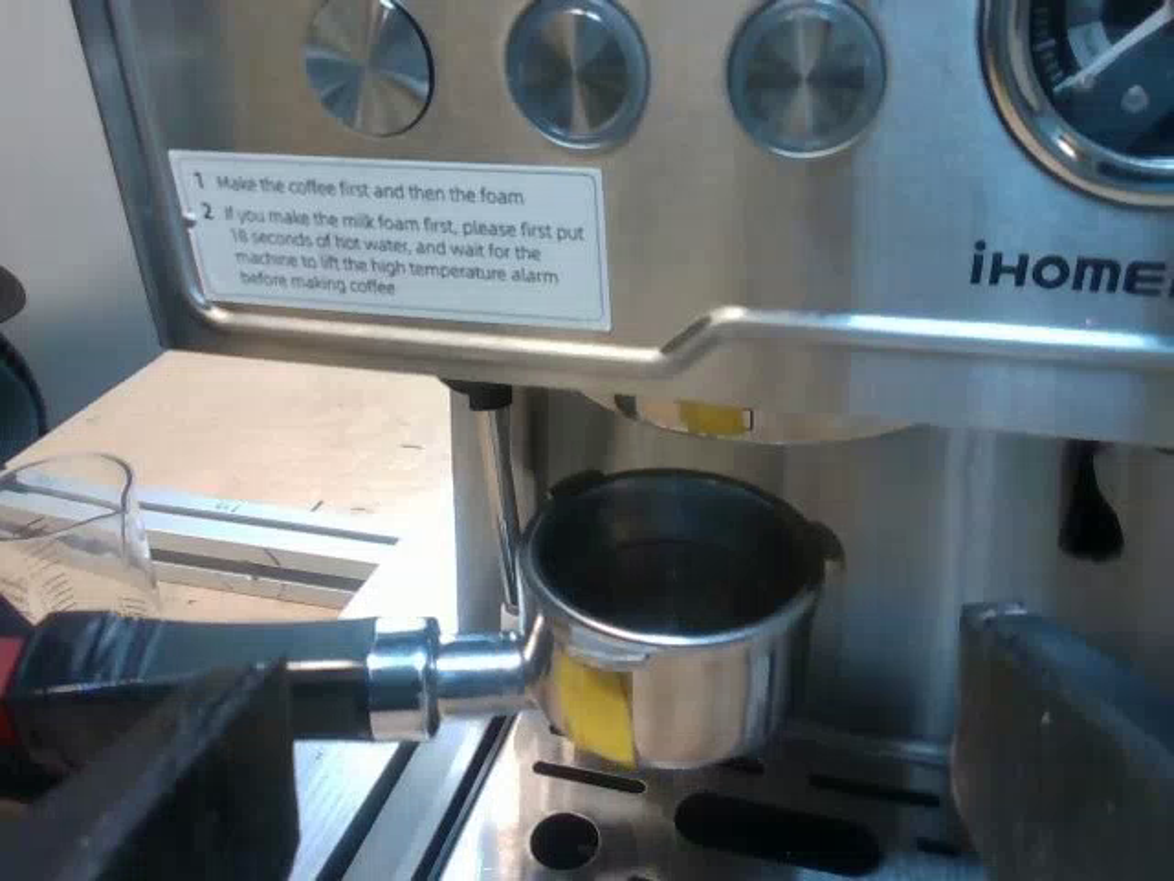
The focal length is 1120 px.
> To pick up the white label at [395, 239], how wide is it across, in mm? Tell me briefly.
From the image, the width of the white label at [395, 239] is estimated at 25 millimetres.
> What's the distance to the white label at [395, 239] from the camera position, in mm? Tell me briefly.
Looking through the camera, the white label at [395, 239] is about 171 millimetres away.
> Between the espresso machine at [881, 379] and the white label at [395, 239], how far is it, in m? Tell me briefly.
Going straight from the white label at [395, 239] to the espresso machine at [881, 379] covers 0.076 metres.
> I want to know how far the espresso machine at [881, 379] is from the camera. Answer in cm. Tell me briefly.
The camera is separated from the espresso machine at [881, 379] by 16.1 centimetres.
